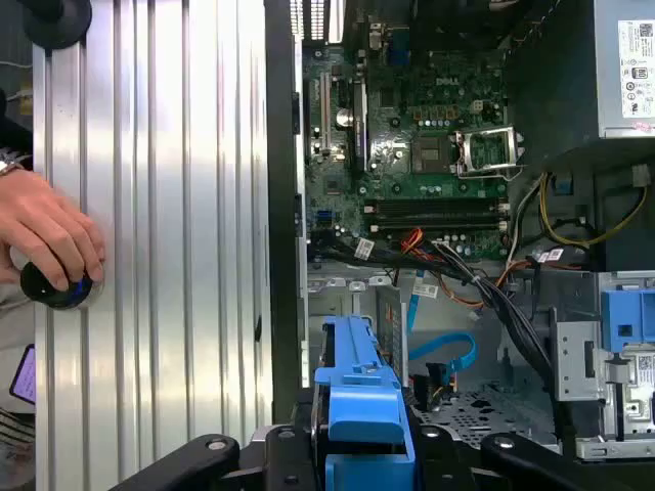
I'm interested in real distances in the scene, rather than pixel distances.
the spot at pixel (406, 232) to the spot at pixel (169, 138) straight line - 29 cm
the spot at pixel (326, 154) camera range - 45 cm
the spot at pixel (113, 101) distance from viewpoint - 47 cm
the spot at pixel (147, 196) depth from viewpoint - 47 cm
